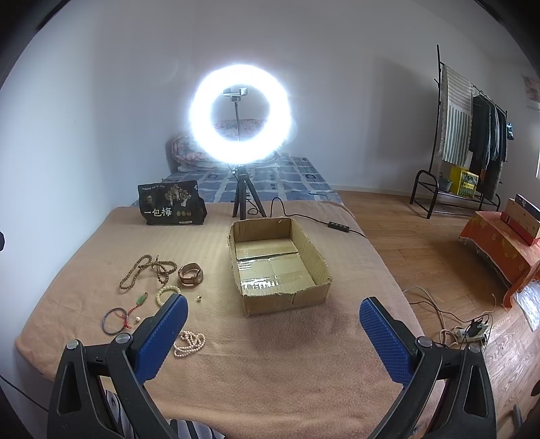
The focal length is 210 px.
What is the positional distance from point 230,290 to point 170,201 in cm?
39.1

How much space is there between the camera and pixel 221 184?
3.423 feet

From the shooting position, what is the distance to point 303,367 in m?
0.28

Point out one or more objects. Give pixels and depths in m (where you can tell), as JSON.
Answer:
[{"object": "black snack bag", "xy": [171, 203], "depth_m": 0.624}, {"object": "box", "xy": [315, 252], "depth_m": 0.442}, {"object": "pearl necklace", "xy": [189, 343]}, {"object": "lit ring light", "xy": [240, 113]}]

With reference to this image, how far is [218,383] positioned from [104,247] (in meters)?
0.57

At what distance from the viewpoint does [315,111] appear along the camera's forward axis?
60.60 inches

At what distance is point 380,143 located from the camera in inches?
65.48

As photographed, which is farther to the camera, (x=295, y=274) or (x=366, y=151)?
(x=366, y=151)

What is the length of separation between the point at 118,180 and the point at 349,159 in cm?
182.1

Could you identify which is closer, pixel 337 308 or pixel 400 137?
pixel 337 308

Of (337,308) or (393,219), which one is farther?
(393,219)

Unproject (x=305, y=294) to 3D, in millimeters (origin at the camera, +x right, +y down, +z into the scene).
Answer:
(59, 103, 345)

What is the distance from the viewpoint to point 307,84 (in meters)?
1.40

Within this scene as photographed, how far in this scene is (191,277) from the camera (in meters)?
0.42

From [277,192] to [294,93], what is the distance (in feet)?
3.74

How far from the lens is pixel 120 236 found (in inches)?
22.66

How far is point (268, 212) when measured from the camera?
72.9cm

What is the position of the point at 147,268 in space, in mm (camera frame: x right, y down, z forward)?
(-321, 88, 461)
